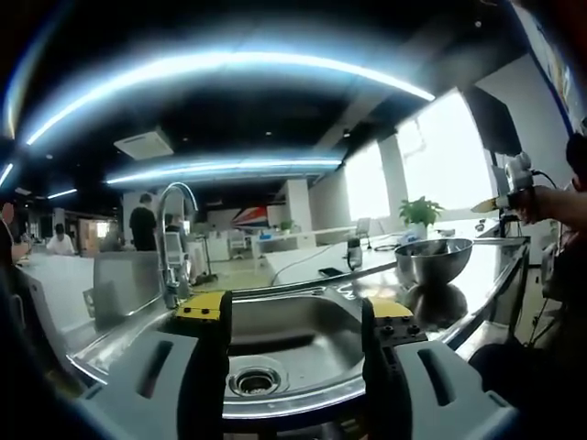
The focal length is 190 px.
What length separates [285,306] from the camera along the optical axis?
50.4 cm

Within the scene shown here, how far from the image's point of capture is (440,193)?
2.147 meters

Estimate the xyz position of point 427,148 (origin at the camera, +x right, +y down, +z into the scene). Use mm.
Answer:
(1855, -994, 2241)

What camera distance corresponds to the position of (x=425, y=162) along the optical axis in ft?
7.679

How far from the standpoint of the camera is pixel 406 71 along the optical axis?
1666 mm

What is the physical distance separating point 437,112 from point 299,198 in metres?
4.235

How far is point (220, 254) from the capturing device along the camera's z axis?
474.6cm

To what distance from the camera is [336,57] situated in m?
1.524

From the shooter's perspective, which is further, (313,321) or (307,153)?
(307,153)

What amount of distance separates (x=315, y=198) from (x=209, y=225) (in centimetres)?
331.5

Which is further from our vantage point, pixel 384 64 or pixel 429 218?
pixel 384 64

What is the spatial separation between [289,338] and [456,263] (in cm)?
47.0

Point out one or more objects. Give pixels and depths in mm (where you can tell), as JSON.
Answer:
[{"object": "drain", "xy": [255, 380]}, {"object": "curved faucet", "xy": [162, 243], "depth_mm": 394}, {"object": "sink", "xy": [293, 335], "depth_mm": 486}, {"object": "bowl", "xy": [431, 261], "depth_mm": 305}]

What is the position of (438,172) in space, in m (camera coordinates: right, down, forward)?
(1.912, -0.615, 2.119)

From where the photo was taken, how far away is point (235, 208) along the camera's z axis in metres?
5.572

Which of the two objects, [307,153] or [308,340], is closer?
[308,340]

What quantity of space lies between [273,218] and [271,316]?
5.374 metres

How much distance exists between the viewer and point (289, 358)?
0.413 meters
